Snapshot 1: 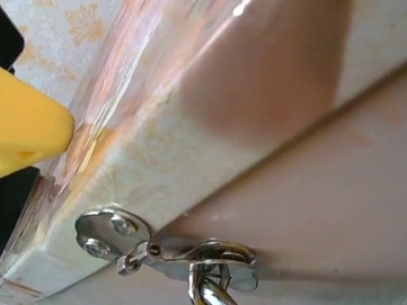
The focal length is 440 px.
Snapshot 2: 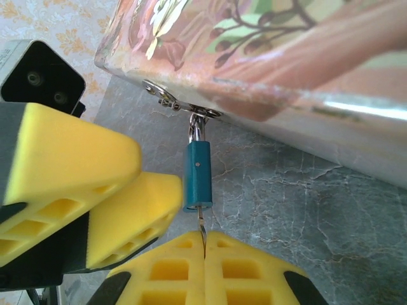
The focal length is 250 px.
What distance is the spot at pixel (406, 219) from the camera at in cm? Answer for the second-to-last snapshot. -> 7 centimeters
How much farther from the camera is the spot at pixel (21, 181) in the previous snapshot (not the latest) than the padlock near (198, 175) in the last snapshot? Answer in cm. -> 15 centimeters
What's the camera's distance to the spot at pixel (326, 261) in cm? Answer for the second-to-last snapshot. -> 9 centimeters
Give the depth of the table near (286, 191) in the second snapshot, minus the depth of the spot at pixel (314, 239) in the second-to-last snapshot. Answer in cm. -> 5 centimeters
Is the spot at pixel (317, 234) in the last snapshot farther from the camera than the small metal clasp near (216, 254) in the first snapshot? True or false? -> true
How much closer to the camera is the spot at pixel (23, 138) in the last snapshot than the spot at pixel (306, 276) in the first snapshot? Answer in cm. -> 2 centimeters
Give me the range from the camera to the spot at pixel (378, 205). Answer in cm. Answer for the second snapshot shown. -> 9 centimeters
